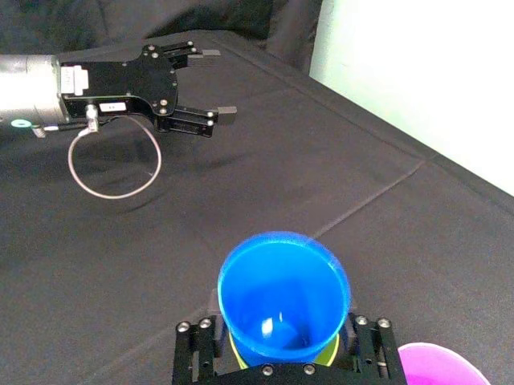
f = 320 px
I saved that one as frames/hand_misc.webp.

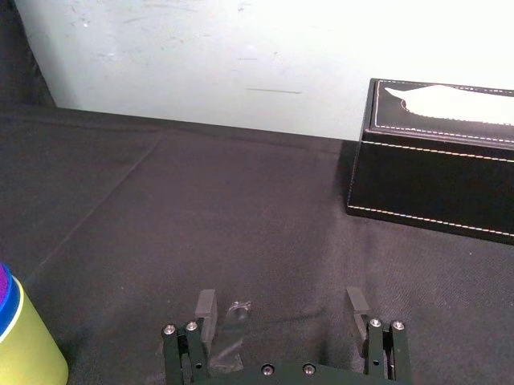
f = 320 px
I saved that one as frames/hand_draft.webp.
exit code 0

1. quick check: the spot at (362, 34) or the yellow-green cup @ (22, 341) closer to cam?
The yellow-green cup @ (22, 341).
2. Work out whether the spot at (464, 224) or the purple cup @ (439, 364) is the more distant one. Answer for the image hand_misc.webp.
The spot at (464, 224).
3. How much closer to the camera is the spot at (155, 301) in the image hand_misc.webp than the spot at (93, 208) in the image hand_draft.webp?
0.067 metres.
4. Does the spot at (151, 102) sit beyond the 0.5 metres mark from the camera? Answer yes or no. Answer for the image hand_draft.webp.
Yes.
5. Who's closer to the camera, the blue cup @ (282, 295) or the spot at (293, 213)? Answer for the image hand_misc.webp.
The blue cup @ (282, 295).
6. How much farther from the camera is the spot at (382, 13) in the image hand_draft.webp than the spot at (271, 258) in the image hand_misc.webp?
0.384 metres.
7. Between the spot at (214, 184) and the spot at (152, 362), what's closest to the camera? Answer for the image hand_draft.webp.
The spot at (152, 362).
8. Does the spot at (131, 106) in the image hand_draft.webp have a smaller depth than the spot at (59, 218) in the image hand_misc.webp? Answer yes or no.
No.
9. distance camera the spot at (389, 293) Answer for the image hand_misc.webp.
About 0.292 metres.
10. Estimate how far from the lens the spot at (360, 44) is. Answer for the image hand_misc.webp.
About 0.788 metres.
